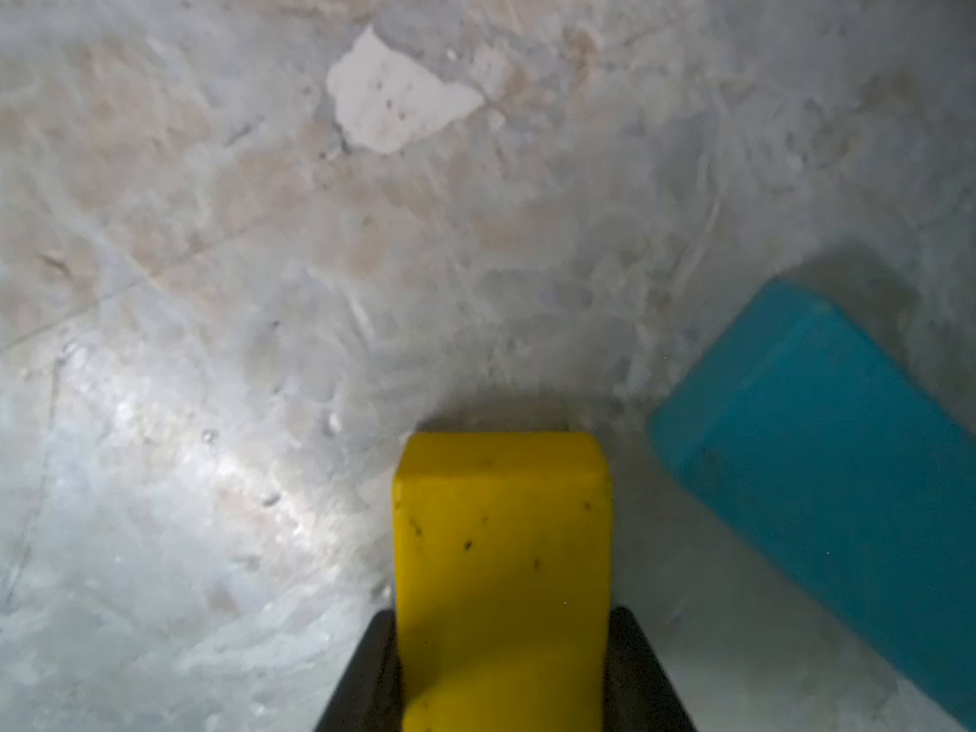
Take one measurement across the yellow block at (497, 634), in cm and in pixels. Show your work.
True span ≈ 2.7 cm
Opposite edges: (398, 634), (605, 634)
Span in the image = 605 - 398 = 207 px
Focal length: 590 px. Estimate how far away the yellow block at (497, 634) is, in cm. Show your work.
Distance = focal length * true span / span in the image = 590 * 2.7 / 207 = 7.7 cm
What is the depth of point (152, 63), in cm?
7.7
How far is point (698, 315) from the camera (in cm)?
8.6
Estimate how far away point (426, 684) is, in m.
0.08
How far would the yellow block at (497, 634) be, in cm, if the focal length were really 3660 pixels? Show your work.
Distance = focal length * true span / span in the image = 3660 * 2.7 / 207 = 47.7 cm
